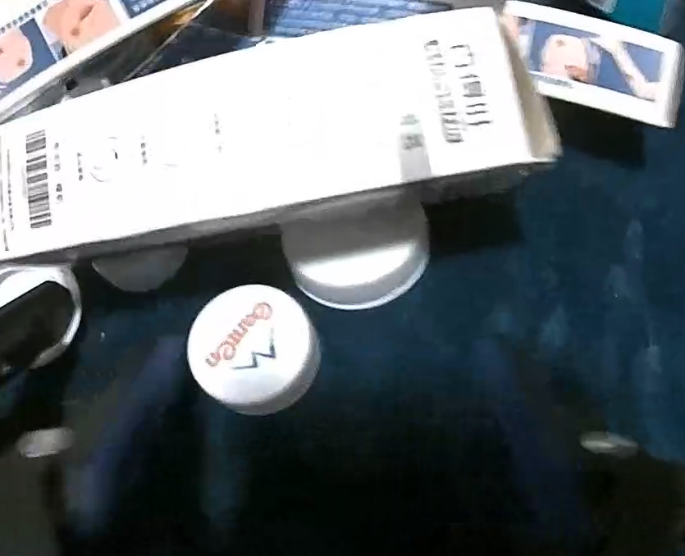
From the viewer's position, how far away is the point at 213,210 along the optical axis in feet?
0.323

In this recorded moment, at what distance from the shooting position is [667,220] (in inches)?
5.07

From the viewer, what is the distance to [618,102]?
4.48 inches

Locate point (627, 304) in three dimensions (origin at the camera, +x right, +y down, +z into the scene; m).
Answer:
(0.077, 0.009, 0.121)

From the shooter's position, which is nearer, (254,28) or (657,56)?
(657,56)

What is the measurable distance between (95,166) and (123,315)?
5.8 centimetres

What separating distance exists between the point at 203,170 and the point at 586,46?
10.3cm

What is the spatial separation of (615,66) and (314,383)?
11.5 cm

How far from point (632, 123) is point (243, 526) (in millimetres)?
167

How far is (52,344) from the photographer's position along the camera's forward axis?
0.129m

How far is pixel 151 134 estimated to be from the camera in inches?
3.90

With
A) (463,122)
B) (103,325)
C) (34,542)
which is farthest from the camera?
(103,325)

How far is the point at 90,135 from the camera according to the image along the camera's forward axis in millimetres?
100

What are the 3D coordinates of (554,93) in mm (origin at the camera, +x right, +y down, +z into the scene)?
(57, -48, 119)

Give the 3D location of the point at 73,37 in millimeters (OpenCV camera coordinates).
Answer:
(-70, -61, 107)

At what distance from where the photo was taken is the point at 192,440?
120 millimetres

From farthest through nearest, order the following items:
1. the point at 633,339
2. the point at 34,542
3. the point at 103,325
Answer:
1. the point at 103,325
2. the point at 633,339
3. the point at 34,542

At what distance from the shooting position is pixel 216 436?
0.120 meters

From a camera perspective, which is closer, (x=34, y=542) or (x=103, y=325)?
(x=34, y=542)

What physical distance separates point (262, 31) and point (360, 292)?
87mm

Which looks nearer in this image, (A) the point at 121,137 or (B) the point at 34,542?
(B) the point at 34,542

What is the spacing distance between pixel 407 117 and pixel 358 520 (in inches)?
3.52

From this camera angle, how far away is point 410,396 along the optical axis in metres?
0.120
